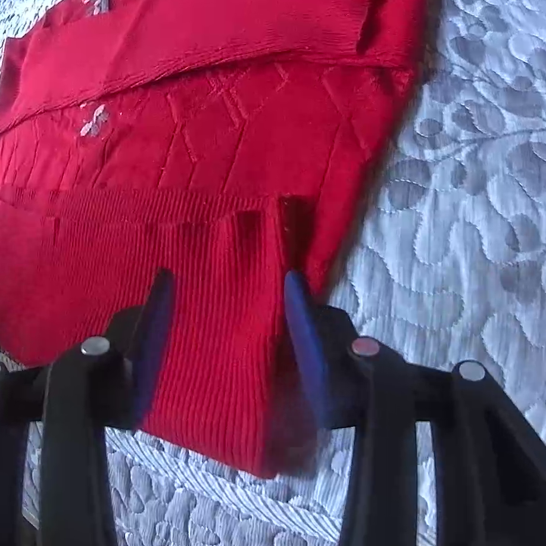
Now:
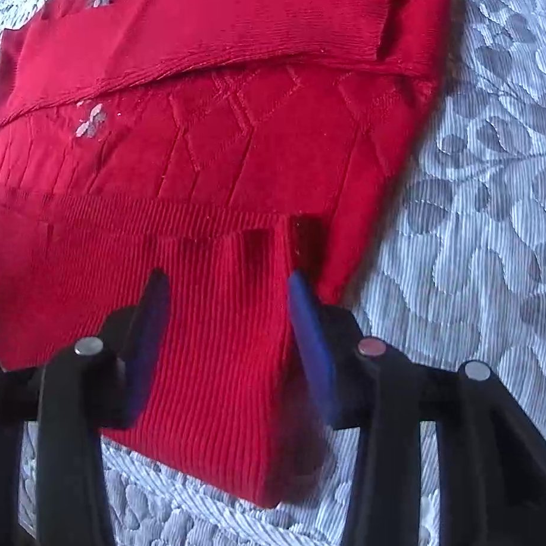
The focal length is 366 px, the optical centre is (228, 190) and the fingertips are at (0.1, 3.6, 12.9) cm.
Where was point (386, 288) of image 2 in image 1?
[370, 261]
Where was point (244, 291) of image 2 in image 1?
[239, 270]
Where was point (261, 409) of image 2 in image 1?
[257, 382]
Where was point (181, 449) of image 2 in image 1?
[183, 427]
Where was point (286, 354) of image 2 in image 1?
[278, 328]
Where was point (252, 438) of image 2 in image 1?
[249, 412]
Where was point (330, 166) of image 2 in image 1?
[316, 152]
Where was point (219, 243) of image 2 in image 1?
[215, 226]
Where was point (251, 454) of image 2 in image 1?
[249, 427]
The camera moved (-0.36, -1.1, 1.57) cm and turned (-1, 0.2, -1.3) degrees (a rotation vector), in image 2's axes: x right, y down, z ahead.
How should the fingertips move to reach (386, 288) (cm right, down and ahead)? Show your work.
Match in image 1: (370, 261)
Lens distortion: too large to triangulate
Estimated depth ≈ 14.6 cm
Right of the camera ≈ 6.9 cm
Down from the camera ≈ 4.3 cm
From the fingertips = (right, down, depth) − fingertips = (6.9, 4.3, 14.6) − (0.1, 3.6, 12.9) = (6.8, 0.7, 1.7) cm
Between the fingers? no
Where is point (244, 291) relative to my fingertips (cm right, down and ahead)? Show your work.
Match in image 1: (239, 270)
Lens distortion: too large to triangulate
Estimated depth ≈ 17.0 cm
Right of the camera = (x − centre x) × depth ÷ focal length = (244 − 228) × 17.0 ÷ 366 = 0.7 cm
Down from the camera = (y − centre y) × depth ÷ focal length = (291 − 190) × 17.0 ÷ 366 = 4.7 cm
From the fingertips = (right, down, depth) − fingertips = (0.7, 4.7, 17.0) − (0.1, 3.6, 12.9) = (0.6, 1.1, 4.1) cm
Between the fingers? no
